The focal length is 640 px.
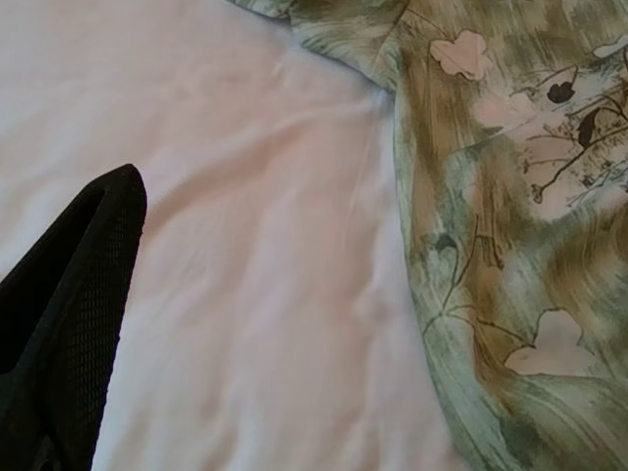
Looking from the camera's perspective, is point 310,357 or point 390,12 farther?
point 390,12

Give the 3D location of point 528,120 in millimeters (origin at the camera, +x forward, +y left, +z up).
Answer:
(374, -128, 69)

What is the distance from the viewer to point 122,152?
0.362 metres

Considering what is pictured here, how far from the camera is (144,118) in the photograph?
0.377 meters

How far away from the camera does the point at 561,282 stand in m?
0.309

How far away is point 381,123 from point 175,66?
0.135 m

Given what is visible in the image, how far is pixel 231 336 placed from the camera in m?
0.313

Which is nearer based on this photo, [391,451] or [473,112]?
[391,451]

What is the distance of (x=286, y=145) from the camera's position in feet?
1.209

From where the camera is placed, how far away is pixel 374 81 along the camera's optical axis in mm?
380

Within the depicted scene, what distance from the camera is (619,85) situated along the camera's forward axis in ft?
1.220

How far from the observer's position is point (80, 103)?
38.1 cm

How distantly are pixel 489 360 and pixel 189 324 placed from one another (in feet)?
0.469

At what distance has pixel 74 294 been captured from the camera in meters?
0.090

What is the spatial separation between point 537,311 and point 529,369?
1.12 inches

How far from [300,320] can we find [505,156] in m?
0.140

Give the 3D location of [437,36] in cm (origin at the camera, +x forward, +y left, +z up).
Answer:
(40.5, -8.0, 12.9)

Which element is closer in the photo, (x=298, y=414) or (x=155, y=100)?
(x=298, y=414)

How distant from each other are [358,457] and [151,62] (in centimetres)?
26.5

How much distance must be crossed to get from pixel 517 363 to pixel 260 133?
0.189 m

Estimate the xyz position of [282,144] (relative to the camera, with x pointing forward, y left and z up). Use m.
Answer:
(0.369, 0.018, 0.053)
